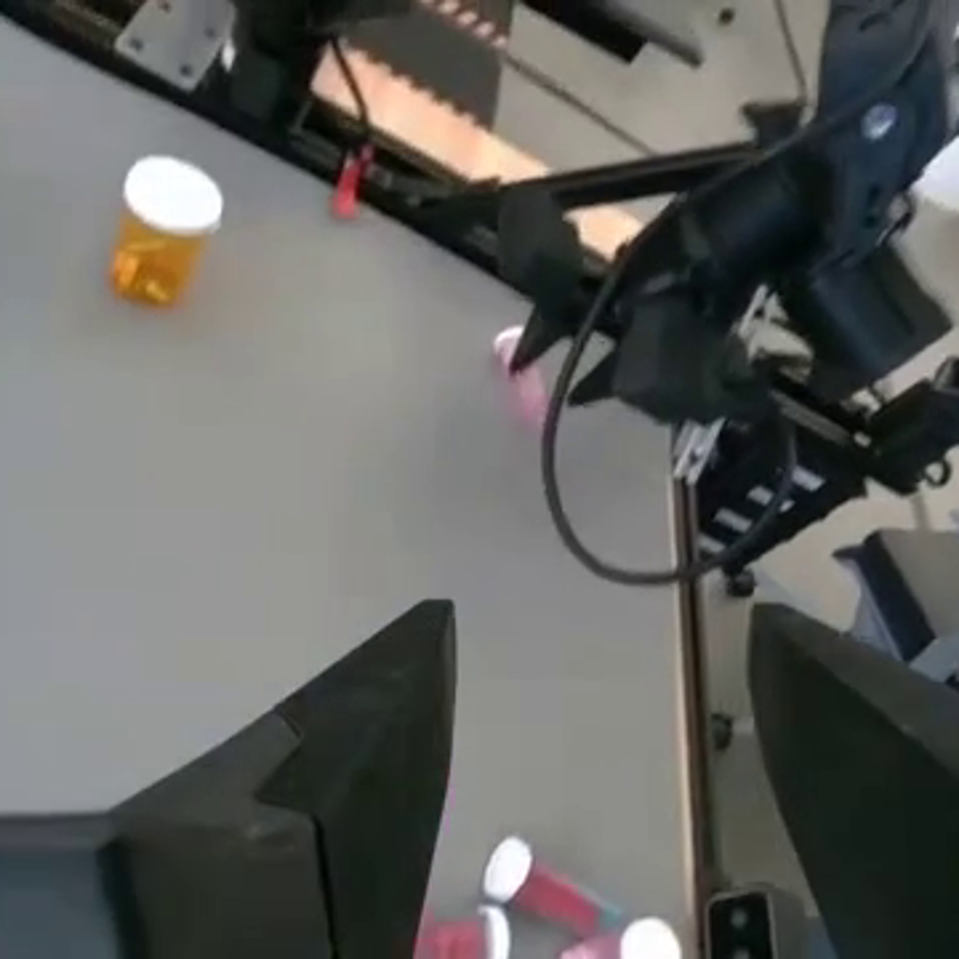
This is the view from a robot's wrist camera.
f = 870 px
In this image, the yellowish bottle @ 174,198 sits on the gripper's left.
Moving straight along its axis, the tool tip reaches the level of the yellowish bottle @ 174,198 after 0.348 m.
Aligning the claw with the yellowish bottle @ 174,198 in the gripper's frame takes 0.185 m left and 0.045 m up.
